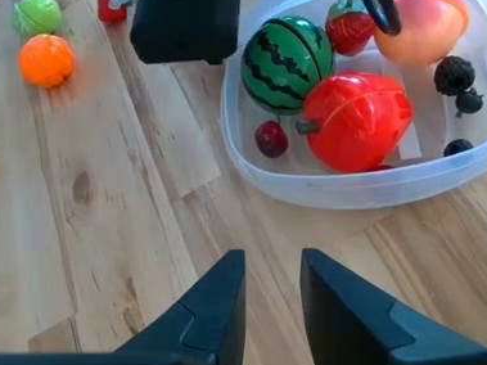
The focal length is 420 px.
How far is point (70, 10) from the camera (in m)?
0.496
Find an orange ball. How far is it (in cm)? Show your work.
Position in the image: (45, 54)
Edge pixels: (18, 61), (72, 61)
Size in the image = 72 - 18 = 54 px
Physical size ≈ 5.2 cm
Distance from the camera = focal length * physical size / size in the image = 420 * 5.2 / 54 = 40.4 cm
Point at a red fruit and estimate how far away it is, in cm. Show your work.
Position in the image: (271, 136)
Edge pixels: (259, 127), (283, 152)
Size in the image = sqrt((283 - 259)^2 + (152 - 127)^2) = 35 px
Physical size ≈ 2.4 cm
Distance from the camera = focal length * physical size / size in the image = 420 * 2.4 / 35 = 28.8 cm
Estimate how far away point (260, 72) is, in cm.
28.1
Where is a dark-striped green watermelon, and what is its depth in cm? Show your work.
Position in the image: (288, 59)
Edge pixels: (253, 100), (317, 26)
Size in the image = sqrt((317 - 253)^2 + (100 - 26)^2) = 98 px
Physical size ≈ 6.4 cm
Distance from the camera = focal length * physical size / size in the image = 420 * 6.4 / 98 = 27.4 cm
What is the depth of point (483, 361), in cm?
4.0
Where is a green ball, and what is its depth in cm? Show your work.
Position in the image: (37, 12)
Edge pixels: (12, 19), (59, 9)
Size in the image = sqrt((59 - 12)^2 + (19 - 9)^2) = 48 px
Physical size ≈ 5.3 cm
Distance from the camera = focal length * physical size / size in the image = 420 * 5.3 / 48 = 46.4 cm
